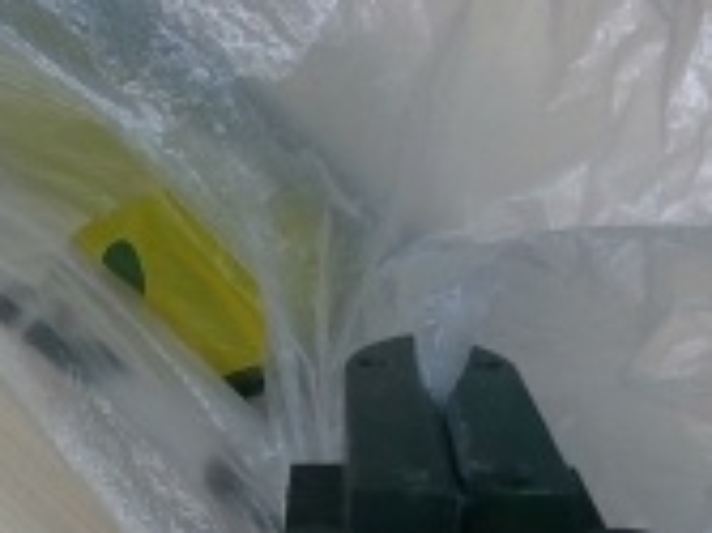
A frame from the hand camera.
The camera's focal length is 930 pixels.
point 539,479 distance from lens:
7.9 cm.
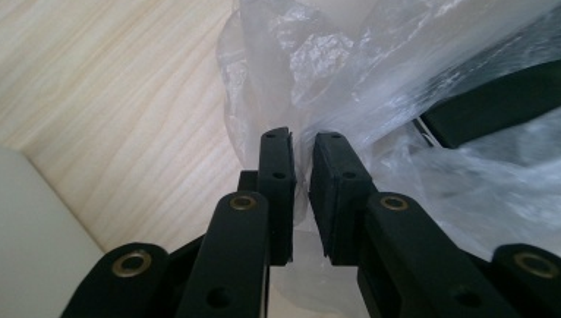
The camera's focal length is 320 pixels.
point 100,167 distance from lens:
17.4 cm.
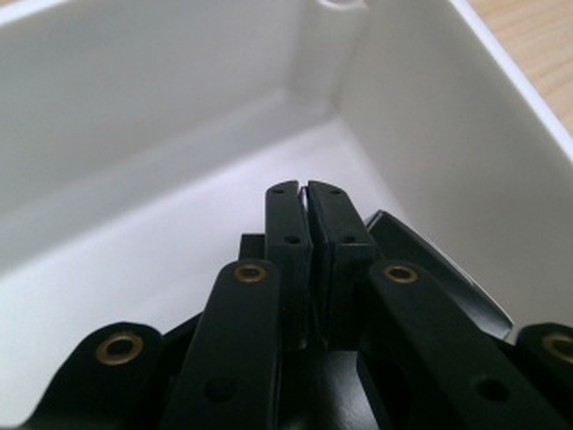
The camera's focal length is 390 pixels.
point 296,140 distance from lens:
17.4 cm.
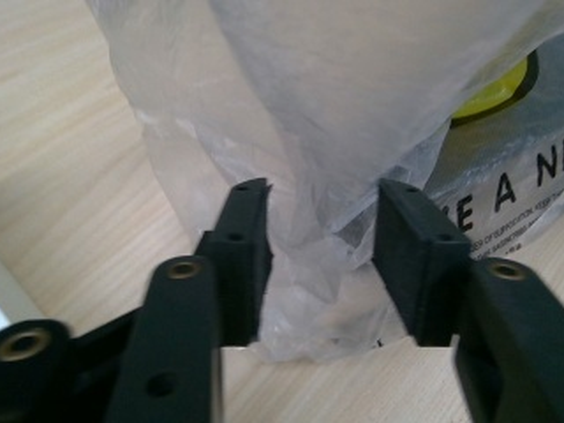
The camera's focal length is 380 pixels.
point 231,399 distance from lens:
16.8 cm.
